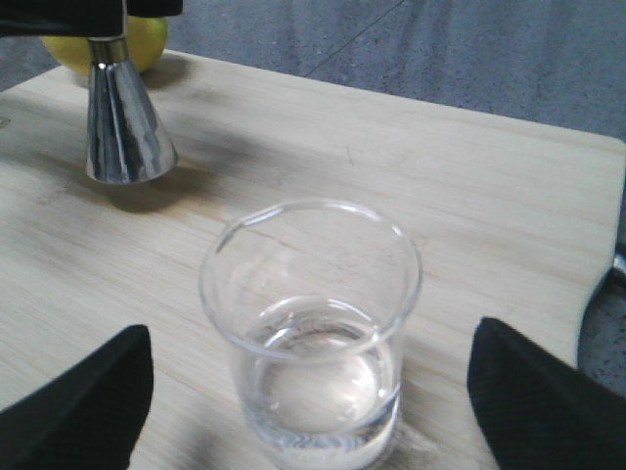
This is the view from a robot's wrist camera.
The jigger located at (129, 144) sideways from the fingers: how far? 3.2 inches left
For a straight-on approach to the lemon located at (147, 33), what lateral and vertical repositioning does the gripper need first? 4.1 inches left, 3.0 inches up
How much more must the gripper move forward for its fingers to be level with the jigger located at (129, 144)? 4.4 inches
how far is the lemon located at (147, 33) in front of gripper along the direction its pointing 9.1 inches
To line the tool tip up with the jigger located at (129, 144), do you move up or down in the image? Up
